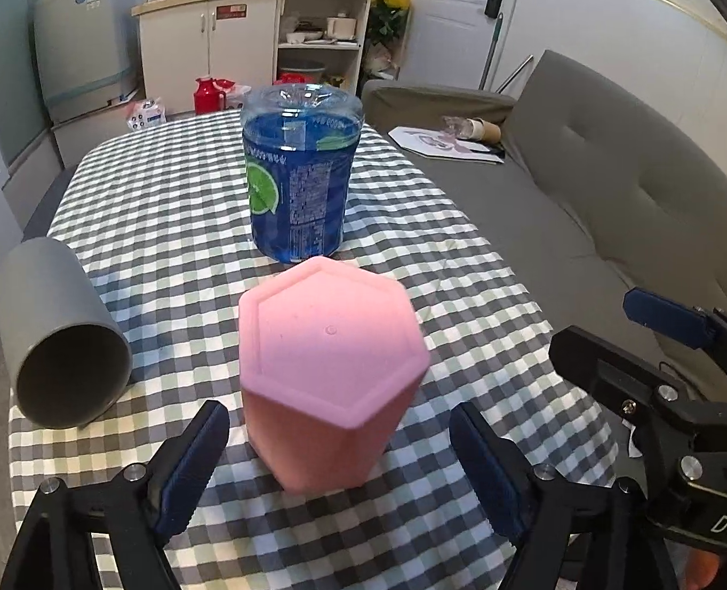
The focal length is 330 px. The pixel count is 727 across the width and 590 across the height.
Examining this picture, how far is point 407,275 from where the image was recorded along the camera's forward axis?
234 mm

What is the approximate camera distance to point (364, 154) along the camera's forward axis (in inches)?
13.67

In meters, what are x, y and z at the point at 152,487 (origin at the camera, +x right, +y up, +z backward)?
(-0.051, -0.047, -0.057)

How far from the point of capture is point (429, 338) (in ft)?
0.666

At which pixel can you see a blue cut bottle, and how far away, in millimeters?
(300, 177), 170 millimeters

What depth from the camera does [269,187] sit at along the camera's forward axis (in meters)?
0.179

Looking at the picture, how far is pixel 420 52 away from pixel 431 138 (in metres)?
1.145

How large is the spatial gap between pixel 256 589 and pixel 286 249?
0.199 metres

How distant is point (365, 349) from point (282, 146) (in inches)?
4.97

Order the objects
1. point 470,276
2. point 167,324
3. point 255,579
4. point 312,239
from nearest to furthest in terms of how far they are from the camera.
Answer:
point 255,579
point 167,324
point 312,239
point 470,276

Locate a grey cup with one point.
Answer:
(57,331)

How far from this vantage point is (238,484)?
0.129 metres

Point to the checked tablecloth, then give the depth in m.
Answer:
(164, 219), 0.235 m

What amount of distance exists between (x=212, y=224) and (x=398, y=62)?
2.150 metres

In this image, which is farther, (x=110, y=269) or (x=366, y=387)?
(x=110, y=269)

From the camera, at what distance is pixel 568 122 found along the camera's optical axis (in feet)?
2.486

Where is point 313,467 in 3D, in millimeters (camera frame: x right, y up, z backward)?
(-15, -54, -93)

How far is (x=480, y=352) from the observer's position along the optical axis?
0.202 m

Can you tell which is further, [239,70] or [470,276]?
[239,70]

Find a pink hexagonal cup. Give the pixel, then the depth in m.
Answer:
[329,369], 0.075 m

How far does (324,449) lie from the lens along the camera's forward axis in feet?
0.257
